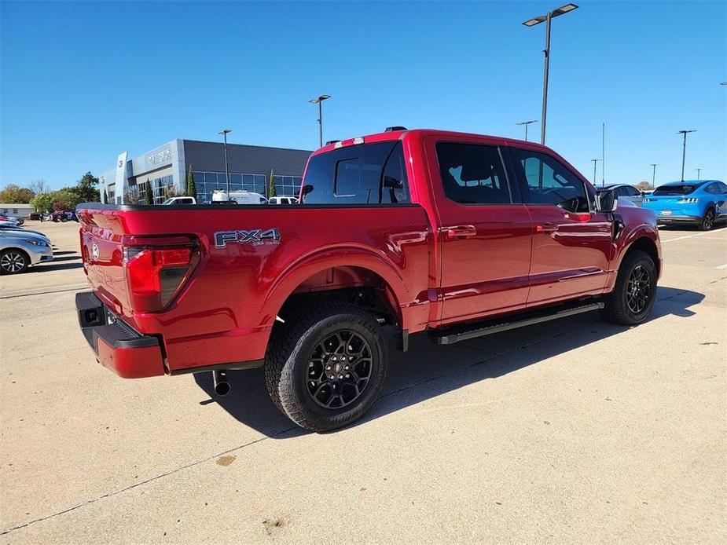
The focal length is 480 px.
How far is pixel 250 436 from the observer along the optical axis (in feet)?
10.0

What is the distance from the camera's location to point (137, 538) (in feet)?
7.04

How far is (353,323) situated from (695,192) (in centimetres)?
1791

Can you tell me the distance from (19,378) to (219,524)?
2903 mm

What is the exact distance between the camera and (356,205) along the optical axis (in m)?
3.09

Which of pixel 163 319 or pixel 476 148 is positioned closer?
pixel 163 319

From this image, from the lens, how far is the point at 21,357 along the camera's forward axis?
4621 mm

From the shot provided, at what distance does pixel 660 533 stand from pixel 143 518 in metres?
2.36

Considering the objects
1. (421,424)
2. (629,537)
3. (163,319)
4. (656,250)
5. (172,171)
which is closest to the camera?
(629,537)

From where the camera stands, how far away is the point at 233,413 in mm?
3385

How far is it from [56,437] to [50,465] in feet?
1.16

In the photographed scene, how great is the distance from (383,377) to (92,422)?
2001 mm

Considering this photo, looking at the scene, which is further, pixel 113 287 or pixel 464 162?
pixel 464 162

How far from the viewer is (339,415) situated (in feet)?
10.2

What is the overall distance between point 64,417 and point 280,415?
1494mm

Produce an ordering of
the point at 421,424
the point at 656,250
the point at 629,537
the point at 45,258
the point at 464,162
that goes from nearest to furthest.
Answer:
1. the point at 629,537
2. the point at 421,424
3. the point at 464,162
4. the point at 656,250
5. the point at 45,258

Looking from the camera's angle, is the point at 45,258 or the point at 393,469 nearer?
the point at 393,469

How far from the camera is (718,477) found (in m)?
2.53

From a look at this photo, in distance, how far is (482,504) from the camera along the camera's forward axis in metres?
2.34

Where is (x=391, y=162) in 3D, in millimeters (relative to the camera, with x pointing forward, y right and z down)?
(3701, 212, -846)

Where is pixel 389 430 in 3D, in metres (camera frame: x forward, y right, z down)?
(3.10, 0.17, 1.02)

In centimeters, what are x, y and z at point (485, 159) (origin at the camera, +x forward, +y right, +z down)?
(400, 102, -95)

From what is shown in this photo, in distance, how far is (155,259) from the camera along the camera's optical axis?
2.40 m
